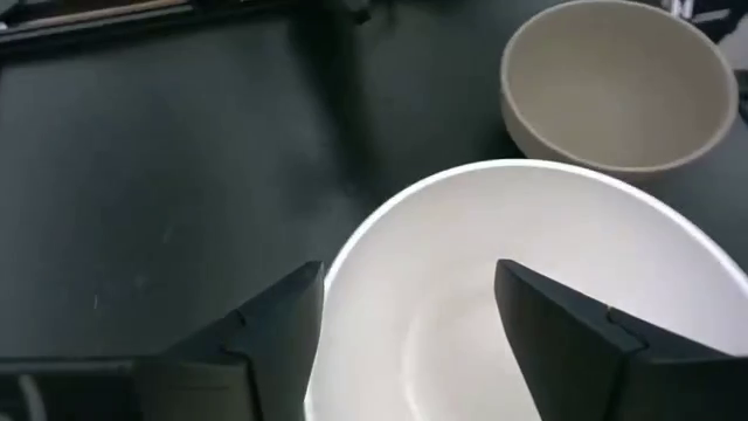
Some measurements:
The hand-frame displacement from the fingertips to the top bowl at (620, 87) is 8 inches to the right, 2 inches up and 9 inches forward.
